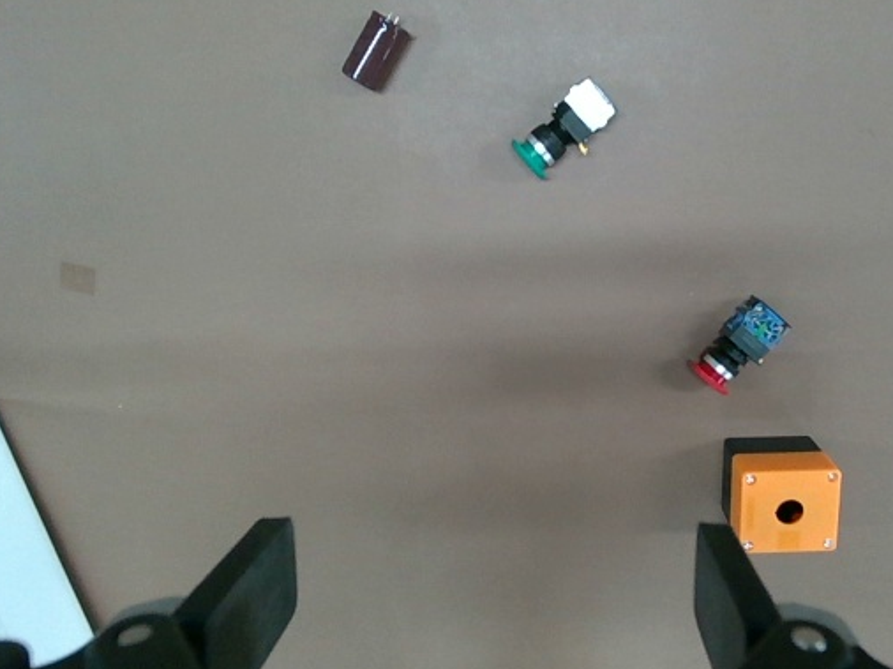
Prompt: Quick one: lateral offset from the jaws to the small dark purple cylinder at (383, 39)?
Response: Should be 10.5 centimeters to the left.

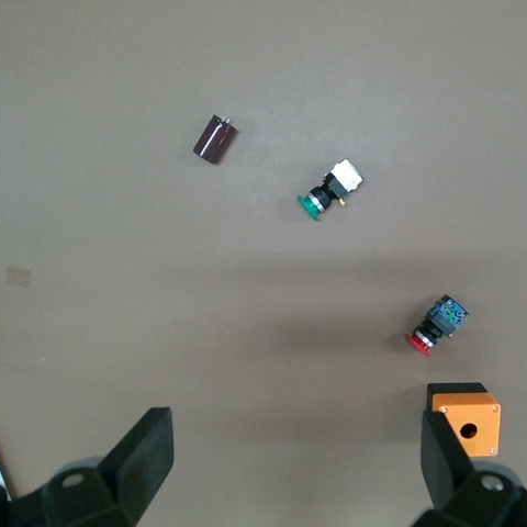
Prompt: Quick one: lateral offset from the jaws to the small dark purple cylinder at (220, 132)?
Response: Should be 11.5 centimeters to the left.

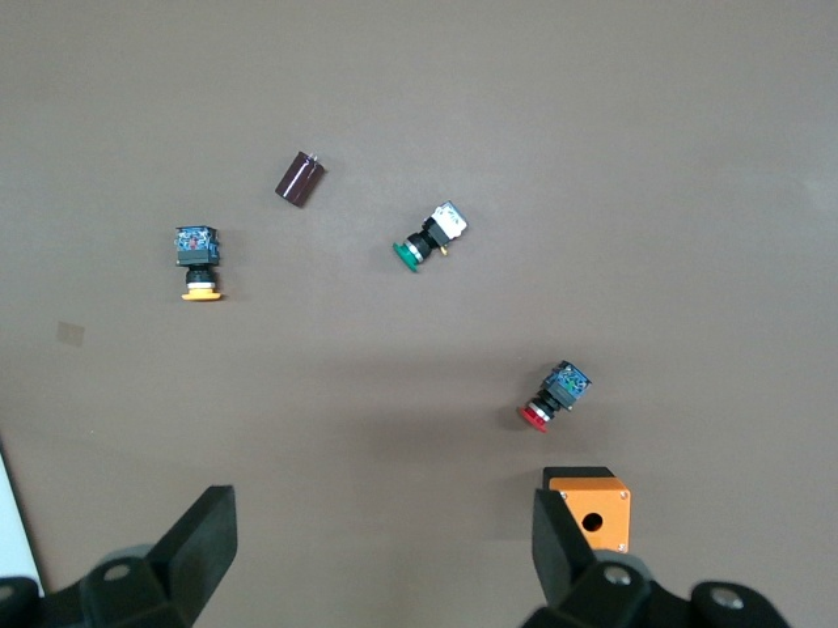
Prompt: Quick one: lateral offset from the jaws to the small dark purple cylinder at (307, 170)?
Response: Should be 10.7 centimeters to the left.

